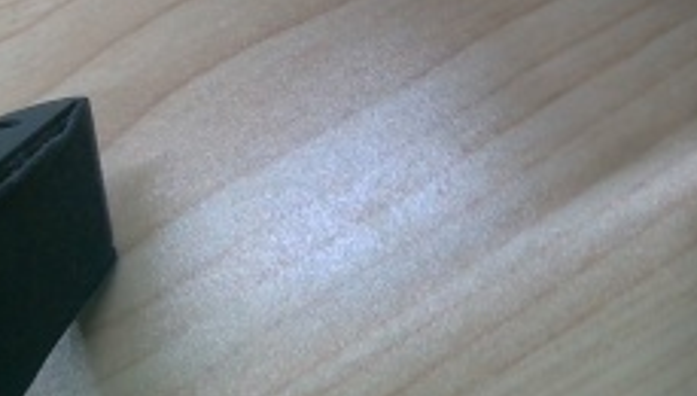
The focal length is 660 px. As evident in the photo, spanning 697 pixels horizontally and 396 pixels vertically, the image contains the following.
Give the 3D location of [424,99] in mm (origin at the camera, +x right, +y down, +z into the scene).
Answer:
(12, -16, 105)

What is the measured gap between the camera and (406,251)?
98mm

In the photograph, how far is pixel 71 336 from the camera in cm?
9.8

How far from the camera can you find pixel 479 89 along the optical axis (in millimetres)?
105

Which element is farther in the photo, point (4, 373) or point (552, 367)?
point (552, 367)

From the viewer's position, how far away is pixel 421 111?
0.343ft

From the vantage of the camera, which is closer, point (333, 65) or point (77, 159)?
point (77, 159)

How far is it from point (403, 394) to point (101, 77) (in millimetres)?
68

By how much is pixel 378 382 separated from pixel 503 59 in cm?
5.4

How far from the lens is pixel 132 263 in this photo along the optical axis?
100 mm

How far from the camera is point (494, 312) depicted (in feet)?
0.313

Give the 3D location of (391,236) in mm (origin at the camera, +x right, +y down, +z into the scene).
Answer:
(7, 5, 99)

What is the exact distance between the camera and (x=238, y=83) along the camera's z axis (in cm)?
10.7

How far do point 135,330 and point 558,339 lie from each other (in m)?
0.060

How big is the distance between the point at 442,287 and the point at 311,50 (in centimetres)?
4.4

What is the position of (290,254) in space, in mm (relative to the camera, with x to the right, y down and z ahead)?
(-8, 8, 99)

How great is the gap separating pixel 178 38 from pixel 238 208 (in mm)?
32

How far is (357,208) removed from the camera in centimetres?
10.1

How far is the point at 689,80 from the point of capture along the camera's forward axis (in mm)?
104
